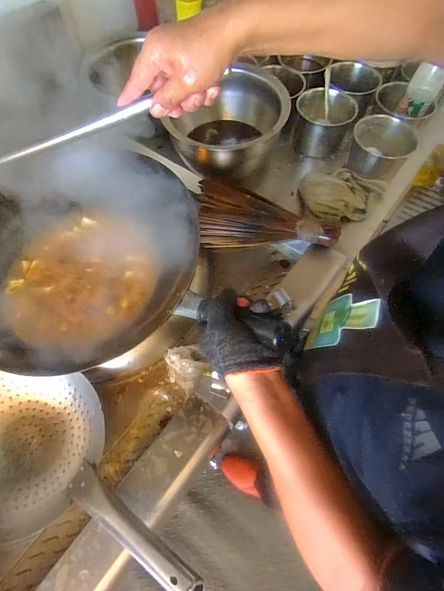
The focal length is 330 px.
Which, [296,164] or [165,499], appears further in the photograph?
[296,164]

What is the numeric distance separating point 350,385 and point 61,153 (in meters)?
0.47

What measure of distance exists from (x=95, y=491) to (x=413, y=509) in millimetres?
434

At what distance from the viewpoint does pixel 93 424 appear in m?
0.54

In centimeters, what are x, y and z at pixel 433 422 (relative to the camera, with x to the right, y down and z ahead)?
(14.1, 8.4, 21.8)

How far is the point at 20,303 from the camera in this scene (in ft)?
1.74

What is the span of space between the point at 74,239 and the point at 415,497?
589 mm

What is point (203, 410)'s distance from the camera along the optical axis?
52.6cm

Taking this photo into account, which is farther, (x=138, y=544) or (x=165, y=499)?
(x=165, y=499)

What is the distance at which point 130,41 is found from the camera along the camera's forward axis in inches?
33.73

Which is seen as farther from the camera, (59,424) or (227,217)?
(227,217)

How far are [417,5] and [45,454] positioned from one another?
2.482 feet

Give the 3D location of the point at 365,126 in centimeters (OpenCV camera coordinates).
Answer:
(33.8, -39.8, 76.8)

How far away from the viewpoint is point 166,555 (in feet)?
1.25

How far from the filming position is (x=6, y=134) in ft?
1.34

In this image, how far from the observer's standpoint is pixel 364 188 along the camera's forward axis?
2.469ft

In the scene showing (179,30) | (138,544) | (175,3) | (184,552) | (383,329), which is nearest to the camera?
(383,329)

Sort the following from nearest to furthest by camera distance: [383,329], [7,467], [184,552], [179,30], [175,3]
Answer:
[383,329] < [179,30] < [7,467] < [175,3] < [184,552]

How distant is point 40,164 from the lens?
460 millimetres

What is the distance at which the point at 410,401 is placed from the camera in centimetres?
23.8

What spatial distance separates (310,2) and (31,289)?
1.743ft

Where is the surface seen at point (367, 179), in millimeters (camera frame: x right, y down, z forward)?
(335, -266, 753)

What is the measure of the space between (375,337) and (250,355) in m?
0.12
